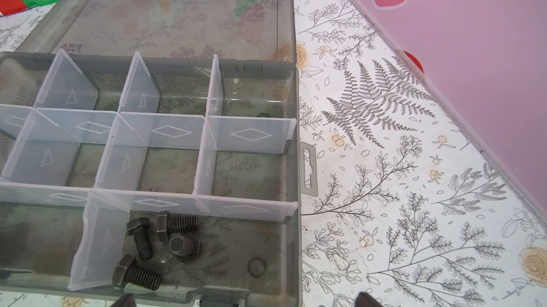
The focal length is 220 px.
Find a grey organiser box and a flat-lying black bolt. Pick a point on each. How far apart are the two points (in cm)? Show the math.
Grey organiser box: at (126, 137), depth: about 19.5 cm
Flat-lying black bolt: at (133, 274), depth: about 17.7 cm
Offset across the image: about 10.5 cm
Depth offset = 19.5 - 17.7 = 1.8 cm
Total distance = sqrt(offset across the image^2 + depth offset^2) = sqrt(10.5^2 + 1.8^2) = 10.7 cm
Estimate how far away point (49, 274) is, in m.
0.196
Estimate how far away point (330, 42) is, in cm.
28.4
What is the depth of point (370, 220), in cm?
20.6
